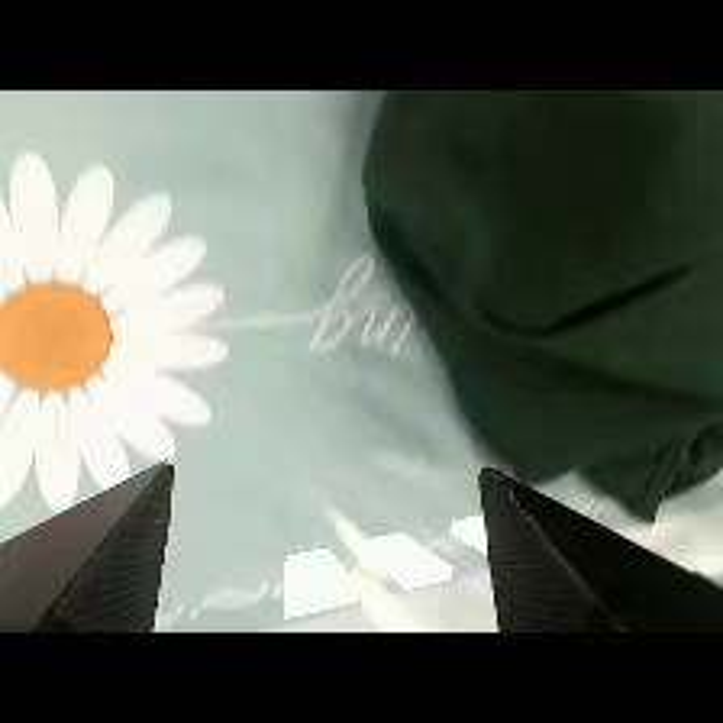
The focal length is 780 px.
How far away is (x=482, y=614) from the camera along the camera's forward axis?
14.62 inches

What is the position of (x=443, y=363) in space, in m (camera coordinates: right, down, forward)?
(0.046, -0.005, 0.331)

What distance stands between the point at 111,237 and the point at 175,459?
0.274 ft

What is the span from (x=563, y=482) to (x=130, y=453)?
0.686 ft

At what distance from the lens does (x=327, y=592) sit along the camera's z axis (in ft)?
1.079

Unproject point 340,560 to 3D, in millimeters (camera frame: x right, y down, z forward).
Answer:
(1, 79, 328)

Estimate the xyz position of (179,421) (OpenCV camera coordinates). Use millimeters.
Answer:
(-58, 17, 285)

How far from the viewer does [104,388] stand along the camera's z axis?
0.887 feet

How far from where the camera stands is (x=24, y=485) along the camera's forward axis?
0.867ft

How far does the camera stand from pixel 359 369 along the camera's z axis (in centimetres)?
31.5

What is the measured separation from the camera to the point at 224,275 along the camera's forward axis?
0.283 metres

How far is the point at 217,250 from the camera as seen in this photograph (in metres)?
0.280

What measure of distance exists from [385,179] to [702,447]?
0.227 meters

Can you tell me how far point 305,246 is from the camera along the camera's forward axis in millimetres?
295

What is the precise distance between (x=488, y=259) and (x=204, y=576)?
16.1 centimetres

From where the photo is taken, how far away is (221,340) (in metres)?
0.286
